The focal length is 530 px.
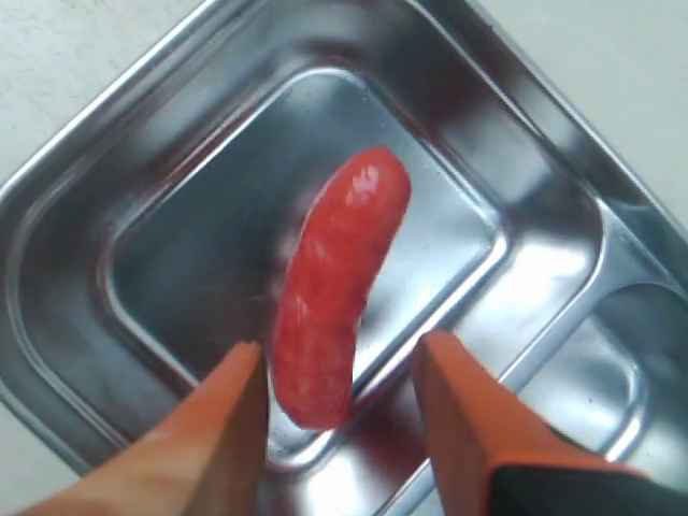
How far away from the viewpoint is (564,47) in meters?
0.208

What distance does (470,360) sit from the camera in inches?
4.02

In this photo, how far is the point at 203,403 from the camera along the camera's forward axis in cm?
8.8

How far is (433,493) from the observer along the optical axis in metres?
0.151

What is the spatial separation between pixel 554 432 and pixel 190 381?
13.3cm

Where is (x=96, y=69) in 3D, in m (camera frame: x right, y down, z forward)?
(-0.082, -0.055, 0.177)

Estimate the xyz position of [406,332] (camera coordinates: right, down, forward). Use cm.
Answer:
(2.3, 3.5, 19.2)

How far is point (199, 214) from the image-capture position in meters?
0.181

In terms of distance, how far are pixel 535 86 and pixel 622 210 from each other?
0.144ft

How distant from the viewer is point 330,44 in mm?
181

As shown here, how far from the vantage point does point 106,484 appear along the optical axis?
0.216 ft

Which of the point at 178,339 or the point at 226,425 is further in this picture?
the point at 178,339

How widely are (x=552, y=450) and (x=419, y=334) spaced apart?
0.390ft

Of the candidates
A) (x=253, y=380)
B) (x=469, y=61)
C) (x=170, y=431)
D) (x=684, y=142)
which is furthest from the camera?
(x=684, y=142)

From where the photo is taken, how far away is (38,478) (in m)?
0.174

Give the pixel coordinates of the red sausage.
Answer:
(334, 285)

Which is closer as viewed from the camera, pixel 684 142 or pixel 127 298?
pixel 127 298

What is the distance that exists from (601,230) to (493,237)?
0.043 meters
